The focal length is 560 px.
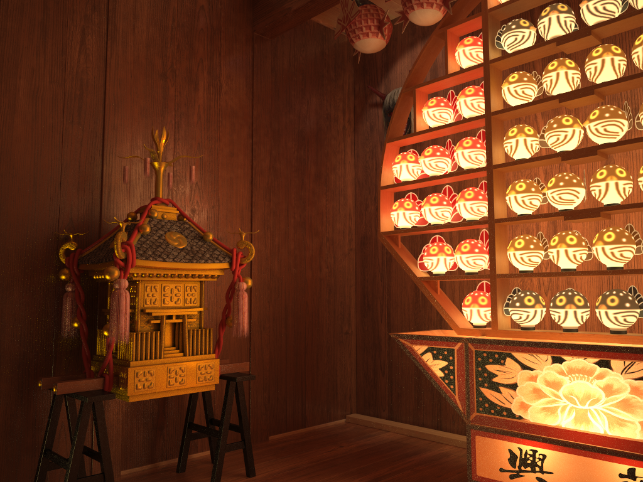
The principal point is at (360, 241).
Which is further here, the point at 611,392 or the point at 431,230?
the point at 431,230

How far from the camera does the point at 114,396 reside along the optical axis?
6.41ft

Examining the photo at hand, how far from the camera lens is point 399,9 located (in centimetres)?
342

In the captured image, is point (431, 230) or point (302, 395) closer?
point (431, 230)

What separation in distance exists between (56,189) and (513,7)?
206 cm

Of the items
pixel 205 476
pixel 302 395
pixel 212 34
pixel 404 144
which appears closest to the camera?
pixel 205 476

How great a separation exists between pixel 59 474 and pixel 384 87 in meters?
2.71

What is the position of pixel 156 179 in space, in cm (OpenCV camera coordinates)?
(-87, -26, 236)

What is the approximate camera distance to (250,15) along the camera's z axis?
10.4ft

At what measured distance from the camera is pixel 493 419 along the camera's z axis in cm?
203

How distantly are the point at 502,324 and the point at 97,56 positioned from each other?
7.02 feet

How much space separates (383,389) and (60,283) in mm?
1902

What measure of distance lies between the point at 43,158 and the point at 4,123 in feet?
0.62

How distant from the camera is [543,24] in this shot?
2.12 m

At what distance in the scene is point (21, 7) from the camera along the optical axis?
91.4 inches

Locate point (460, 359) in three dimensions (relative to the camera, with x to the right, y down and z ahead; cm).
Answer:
(39, 46, 214)

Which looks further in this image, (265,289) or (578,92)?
(265,289)

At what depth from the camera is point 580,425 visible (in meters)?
1.81

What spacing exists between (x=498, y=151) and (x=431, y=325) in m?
1.24

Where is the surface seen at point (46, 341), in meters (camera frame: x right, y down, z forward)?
(-1.30, 0.41, 2.30)

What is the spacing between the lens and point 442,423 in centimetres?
308

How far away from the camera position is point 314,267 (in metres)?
3.38

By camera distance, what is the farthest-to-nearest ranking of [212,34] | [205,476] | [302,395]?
[302,395]
[212,34]
[205,476]
